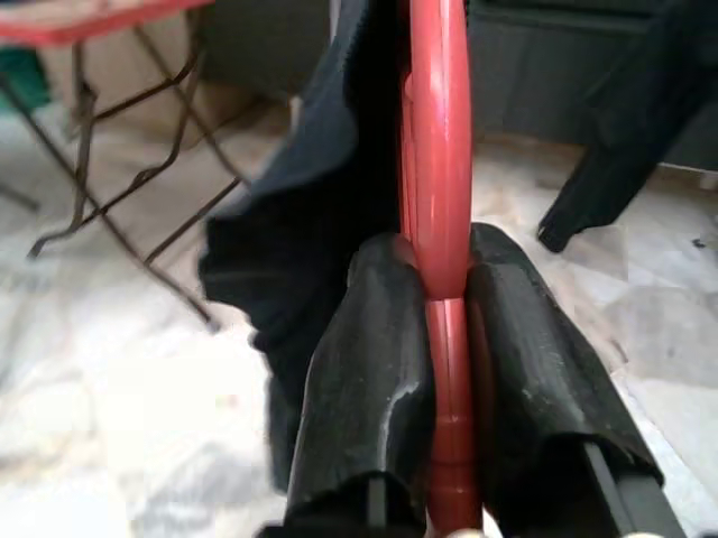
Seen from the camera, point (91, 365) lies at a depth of 38 inches.
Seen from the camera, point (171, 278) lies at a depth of 46 inches.
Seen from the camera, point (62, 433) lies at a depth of 34 inches.
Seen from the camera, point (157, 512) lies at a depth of 30 inches.
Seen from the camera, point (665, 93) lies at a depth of 35 inches.
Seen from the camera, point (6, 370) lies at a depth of 37 inches.
